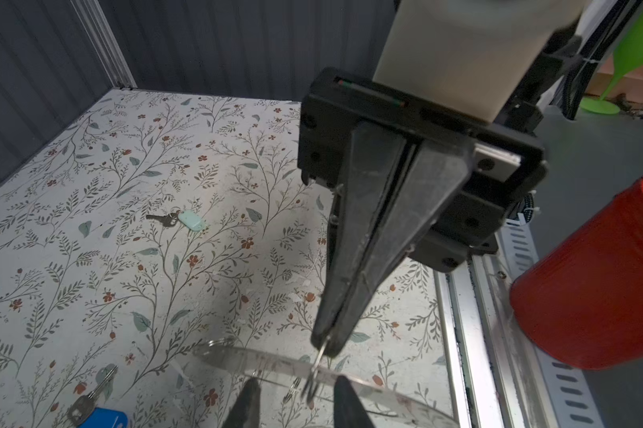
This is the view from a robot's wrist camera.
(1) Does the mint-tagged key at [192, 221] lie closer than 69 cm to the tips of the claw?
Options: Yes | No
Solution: Yes
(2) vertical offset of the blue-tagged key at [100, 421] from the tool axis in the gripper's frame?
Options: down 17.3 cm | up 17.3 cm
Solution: down 17.3 cm
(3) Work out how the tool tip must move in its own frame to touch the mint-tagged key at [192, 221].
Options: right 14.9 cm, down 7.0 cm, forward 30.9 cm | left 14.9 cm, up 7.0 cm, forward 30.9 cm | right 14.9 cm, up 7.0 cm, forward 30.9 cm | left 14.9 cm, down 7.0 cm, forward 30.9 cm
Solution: left 14.9 cm, down 7.0 cm, forward 30.9 cm
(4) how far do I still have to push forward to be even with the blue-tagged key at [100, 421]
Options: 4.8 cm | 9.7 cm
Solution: 9.7 cm
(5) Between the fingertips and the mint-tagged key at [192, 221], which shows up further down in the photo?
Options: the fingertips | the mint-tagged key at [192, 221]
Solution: the fingertips
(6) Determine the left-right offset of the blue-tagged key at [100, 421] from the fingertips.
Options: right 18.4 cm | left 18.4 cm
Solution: left 18.4 cm
